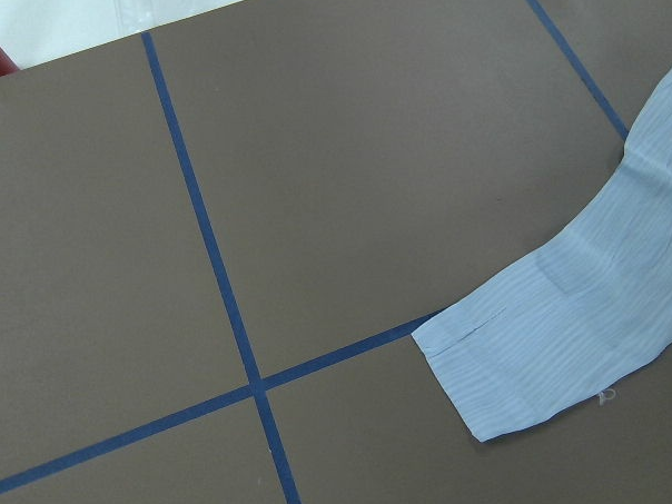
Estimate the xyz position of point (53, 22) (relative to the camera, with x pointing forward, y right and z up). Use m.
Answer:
(0.673, -0.365, 0.297)

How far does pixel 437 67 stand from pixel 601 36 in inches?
6.92

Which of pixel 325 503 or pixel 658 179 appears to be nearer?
pixel 325 503

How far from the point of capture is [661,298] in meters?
0.43

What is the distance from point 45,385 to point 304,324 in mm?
221

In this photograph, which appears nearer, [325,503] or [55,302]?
[325,503]

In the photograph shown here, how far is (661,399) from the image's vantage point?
1.336 feet

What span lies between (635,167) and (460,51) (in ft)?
0.68

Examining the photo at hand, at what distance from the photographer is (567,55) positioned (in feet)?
1.75

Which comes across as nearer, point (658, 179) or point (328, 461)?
point (328, 461)

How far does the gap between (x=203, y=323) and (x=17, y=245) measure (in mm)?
195

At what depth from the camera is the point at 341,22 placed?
55.8 centimetres

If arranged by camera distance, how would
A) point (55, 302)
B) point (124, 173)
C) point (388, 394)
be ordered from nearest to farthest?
point (388, 394) < point (55, 302) < point (124, 173)

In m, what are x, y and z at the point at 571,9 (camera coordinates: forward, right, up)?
(0.553, 0.251, 0.259)

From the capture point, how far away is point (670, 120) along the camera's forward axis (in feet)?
1.63

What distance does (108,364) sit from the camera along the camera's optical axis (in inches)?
17.09

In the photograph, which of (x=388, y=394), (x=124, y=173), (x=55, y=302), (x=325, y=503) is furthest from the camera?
(x=124, y=173)

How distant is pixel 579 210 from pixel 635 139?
9.6 centimetres

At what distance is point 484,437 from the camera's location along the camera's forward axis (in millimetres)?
399

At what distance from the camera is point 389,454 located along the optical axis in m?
0.40

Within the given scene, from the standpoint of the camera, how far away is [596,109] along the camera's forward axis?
1.665 feet

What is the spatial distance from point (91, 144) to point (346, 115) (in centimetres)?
25.4

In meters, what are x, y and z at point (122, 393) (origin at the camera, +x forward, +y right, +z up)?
(0.425, -0.175, -0.116)
